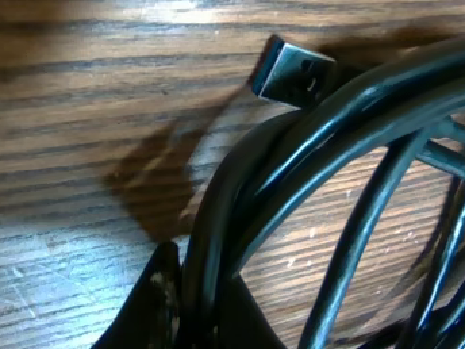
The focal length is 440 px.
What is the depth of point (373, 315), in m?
0.151
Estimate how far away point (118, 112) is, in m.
0.081
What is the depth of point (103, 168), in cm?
8.5
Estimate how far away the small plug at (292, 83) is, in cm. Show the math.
Actual span ≈ 1.2 cm
Endpoints: (284, 103), (306, 49)
Apparent span = √((306 − 284)² + (103 − 49)²) = 58 px
Depth = focal length × actual span ÷ apparent span = 440 × 1.2 ÷ 58 = 9.1 cm
